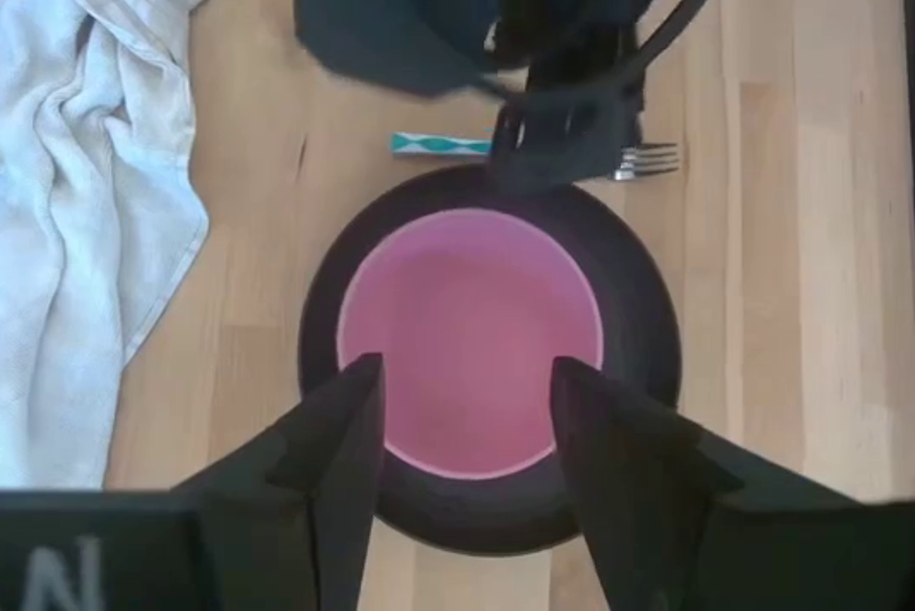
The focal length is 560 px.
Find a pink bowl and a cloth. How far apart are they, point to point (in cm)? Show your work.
Pink bowl: pixel (471, 303), depth ≈ 37.4 cm
Cloth: pixel (45, 235), depth ≈ 34.8 cm
Difference in the image plane ≈ 27.5 cm
Depth difference = 37.4 − 34.8 = 2.6 cm
Straight-line distance = √(difference in the image plane² + depth difference²) = √(27.5² + 2.6²) = 27.6 cm
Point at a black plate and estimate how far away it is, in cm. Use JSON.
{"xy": [501, 516], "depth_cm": 35.8}
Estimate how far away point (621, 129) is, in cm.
21.0
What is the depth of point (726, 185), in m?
0.425
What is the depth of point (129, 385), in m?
0.365
